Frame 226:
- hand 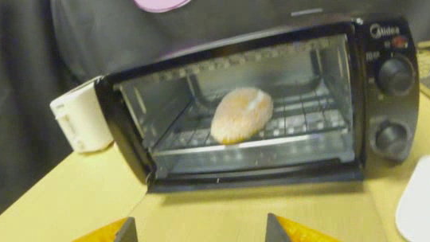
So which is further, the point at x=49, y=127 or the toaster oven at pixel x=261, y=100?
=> point at x=49, y=127
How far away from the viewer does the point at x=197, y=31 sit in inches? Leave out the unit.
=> 28
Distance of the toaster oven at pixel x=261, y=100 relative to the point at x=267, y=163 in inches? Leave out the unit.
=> 3
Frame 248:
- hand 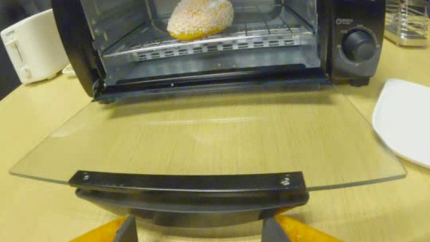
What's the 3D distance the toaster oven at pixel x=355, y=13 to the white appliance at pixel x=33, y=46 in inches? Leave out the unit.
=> 21
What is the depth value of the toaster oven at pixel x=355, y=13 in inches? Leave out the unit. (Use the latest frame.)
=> 8
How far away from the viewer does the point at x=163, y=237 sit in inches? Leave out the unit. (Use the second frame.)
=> 6
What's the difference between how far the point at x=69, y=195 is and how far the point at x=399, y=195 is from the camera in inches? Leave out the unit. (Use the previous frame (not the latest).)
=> 7
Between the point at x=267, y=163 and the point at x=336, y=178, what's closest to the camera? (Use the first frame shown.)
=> point at x=336, y=178
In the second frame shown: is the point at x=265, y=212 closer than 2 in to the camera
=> Nope
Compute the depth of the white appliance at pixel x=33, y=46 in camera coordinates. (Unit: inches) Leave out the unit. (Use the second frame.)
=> 16
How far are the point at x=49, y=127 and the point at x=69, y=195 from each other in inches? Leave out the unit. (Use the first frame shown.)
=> 21
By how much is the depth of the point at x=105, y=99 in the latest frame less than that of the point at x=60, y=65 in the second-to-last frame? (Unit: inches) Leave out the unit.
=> 21
